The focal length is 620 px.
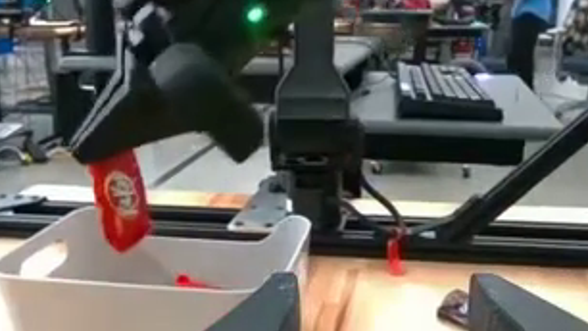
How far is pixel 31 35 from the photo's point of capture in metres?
3.946

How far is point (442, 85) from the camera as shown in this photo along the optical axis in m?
1.081

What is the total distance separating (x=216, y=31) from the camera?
0.356 metres

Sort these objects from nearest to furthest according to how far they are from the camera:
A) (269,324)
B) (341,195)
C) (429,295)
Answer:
(269,324) < (429,295) < (341,195)

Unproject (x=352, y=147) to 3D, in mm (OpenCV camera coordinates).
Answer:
(56, -17, 588)

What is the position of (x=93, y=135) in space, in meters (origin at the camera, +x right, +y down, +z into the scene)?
(-0.118, -0.017, 0.377)

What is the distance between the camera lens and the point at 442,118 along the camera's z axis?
929mm

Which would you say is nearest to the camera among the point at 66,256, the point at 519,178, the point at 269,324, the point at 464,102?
the point at 269,324

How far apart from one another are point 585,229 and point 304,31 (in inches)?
13.53

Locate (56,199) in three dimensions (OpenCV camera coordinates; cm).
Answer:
(-27.6, 4.0, 74.4)

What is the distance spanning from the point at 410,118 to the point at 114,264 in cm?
54.7

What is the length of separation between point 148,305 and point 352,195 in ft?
1.320

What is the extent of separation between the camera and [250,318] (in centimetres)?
8.4

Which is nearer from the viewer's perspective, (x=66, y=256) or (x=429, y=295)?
(x=66, y=256)

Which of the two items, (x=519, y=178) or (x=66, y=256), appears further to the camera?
(x=519, y=178)

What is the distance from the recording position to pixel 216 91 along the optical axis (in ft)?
1.010

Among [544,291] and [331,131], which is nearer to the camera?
[544,291]

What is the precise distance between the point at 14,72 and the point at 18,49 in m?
0.153

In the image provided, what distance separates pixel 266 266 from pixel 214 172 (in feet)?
10.081

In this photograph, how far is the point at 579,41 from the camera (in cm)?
348.0

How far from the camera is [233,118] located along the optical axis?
1.037ft

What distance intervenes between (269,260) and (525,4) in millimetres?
3608

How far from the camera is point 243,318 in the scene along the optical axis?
0.084m
